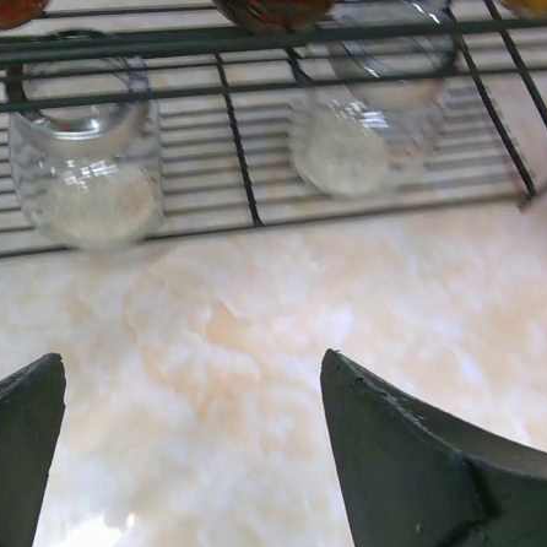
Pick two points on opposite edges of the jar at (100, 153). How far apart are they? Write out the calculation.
Real size: about 7.9 cm
Edge pixels: (10, 159), (160, 150)
Size in the image = sqrt((160 - 10)^2 + (159 - 150)^2) = 150 px
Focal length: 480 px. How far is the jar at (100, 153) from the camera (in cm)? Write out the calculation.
Distance = focal length * real size / size in the image = 480 * 7.9 / 150 = 25.3 cm
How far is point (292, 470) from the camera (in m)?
0.286
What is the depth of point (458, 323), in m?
0.328
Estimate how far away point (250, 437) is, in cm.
29.2
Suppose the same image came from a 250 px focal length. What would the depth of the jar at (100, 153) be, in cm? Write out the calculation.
Distance = focal length * real size / size in the image = 250 * 7.9 / 150 = 13.2 cm
